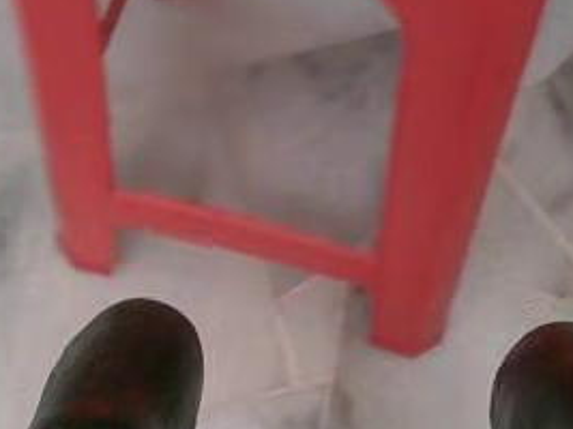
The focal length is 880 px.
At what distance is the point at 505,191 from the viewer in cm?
81.4

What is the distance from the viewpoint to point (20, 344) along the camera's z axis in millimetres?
725

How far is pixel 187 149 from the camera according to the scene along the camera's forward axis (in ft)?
2.711

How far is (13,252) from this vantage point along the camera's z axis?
76.5 cm

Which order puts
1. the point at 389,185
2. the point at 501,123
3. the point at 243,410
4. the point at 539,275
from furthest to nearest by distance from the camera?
the point at 539,275 → the point at 243,410 → the point at 389,185 → the point at 501,123

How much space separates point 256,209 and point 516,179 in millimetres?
241

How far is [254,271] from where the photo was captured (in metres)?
0.764

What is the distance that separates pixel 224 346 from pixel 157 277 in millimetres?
86

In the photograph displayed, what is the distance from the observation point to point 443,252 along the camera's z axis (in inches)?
23.13

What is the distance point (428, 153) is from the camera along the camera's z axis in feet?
1.640

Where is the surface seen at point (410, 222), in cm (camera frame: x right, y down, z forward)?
(7.9, 0.6, 56.2)

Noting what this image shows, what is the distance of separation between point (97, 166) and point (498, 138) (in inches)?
10.56

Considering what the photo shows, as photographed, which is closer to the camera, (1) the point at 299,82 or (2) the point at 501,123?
(2) the point at 501,123

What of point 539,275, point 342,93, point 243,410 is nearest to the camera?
point 243,410

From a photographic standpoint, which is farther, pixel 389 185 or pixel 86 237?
pixel 86 237

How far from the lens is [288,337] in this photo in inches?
28.90

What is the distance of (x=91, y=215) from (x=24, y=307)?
0.127m

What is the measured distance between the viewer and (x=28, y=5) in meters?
0.492

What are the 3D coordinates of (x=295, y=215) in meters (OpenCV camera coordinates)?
(0.008, 0.003, 0.793)

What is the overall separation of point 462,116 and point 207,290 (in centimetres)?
34.6

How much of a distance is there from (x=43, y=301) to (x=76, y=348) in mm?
679

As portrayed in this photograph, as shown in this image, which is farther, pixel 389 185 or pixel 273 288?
pixel 273 288

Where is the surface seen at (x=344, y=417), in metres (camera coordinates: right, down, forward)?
(0.047, 0.165, 0.702)
